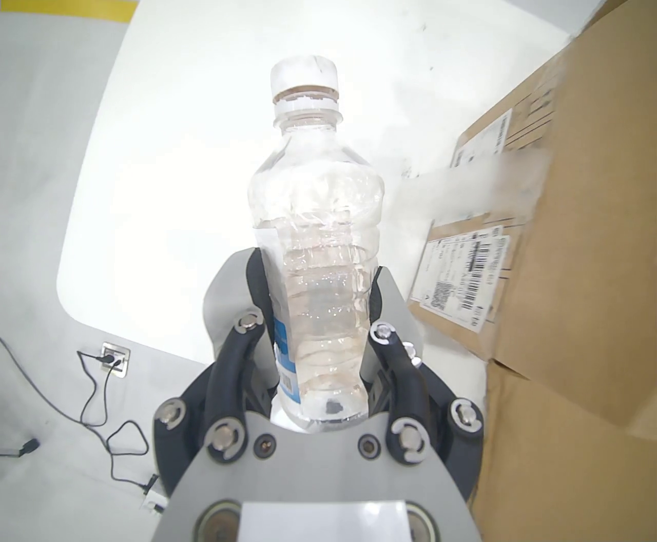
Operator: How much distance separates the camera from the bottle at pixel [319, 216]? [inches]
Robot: Around 4.0 in
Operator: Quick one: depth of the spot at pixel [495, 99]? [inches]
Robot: Around 11.7 in
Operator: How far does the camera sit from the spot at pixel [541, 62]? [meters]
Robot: Around 0.292 m
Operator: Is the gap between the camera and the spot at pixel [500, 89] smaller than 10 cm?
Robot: No
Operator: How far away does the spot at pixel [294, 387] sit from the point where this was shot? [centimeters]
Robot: Around 12.5 cm
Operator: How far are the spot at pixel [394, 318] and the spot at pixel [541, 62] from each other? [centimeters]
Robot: Around 44.8 cm
